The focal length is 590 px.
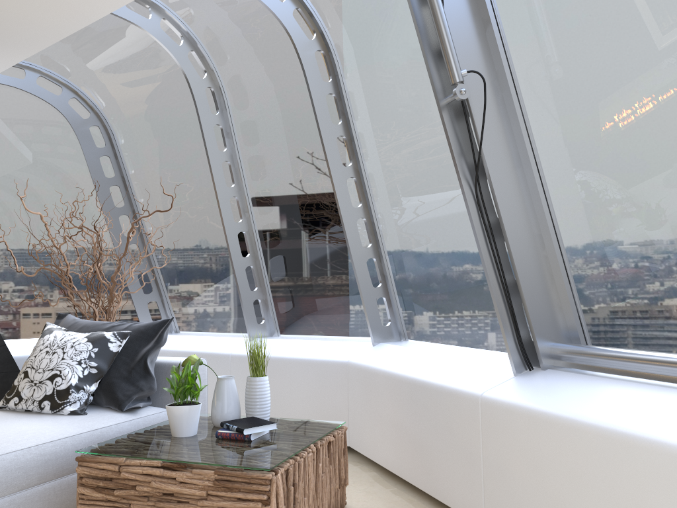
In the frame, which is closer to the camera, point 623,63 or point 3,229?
point 623,63

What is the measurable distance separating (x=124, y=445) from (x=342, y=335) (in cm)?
230

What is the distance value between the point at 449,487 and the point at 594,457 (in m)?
0.99

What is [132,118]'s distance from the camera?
18.0 ft

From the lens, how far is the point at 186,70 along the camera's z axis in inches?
177

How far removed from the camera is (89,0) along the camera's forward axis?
3.57 metres

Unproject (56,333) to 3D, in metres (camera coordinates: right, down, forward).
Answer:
(-1.73, 0.48, 3.59)

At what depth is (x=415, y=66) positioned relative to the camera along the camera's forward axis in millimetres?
3265

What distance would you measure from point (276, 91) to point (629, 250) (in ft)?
9.73

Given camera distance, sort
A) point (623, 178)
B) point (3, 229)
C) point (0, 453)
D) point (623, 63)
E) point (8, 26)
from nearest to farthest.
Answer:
point (623, 63), point (623, 178), point (0, 453), point (8, 26), point (3, 229)

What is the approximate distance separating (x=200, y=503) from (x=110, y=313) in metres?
2.80

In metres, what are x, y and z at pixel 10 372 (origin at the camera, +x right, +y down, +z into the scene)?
(-2.42, 0.87, 4.34)

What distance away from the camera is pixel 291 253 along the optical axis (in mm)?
4805

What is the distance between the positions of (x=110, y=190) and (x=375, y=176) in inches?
118

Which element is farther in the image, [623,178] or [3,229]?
[3,229]

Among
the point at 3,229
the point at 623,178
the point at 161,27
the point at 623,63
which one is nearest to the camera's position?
the point at 623,63

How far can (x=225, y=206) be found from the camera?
4.76 metres

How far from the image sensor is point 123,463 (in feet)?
8.17

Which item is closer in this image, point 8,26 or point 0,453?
point 0,453

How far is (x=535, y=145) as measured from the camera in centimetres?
261

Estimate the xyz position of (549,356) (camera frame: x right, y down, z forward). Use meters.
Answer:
(0.95, 0.46, 2.64)

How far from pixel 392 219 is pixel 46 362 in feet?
7.58

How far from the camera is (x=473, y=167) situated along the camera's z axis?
2.66 m
